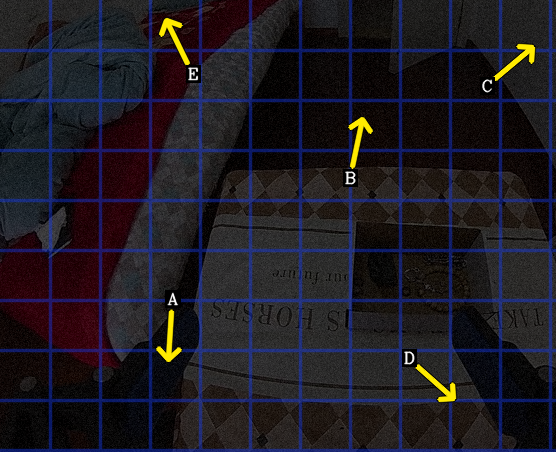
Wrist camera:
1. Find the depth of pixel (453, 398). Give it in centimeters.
29.7 centimetres.
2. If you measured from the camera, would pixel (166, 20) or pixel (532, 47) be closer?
Pixel (532, 47).
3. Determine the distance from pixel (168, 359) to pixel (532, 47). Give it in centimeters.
170.5 centimetres.
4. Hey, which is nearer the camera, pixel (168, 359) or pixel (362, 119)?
Pixel (168, 359).
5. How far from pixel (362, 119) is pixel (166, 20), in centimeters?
115.0 centimetres.
